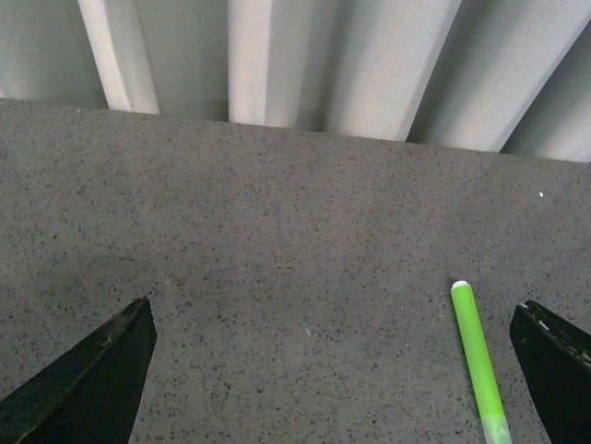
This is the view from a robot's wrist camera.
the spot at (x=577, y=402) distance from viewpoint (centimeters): 8.0
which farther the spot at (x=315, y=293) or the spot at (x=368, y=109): spot at (x=368, y=109)
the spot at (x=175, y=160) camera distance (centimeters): 39.3
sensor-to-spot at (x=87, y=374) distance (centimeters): 7.3
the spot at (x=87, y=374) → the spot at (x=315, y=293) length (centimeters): 25.9
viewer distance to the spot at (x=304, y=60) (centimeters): 38.8
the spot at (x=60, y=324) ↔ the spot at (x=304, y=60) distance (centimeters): 28.8
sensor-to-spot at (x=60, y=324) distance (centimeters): 28.9
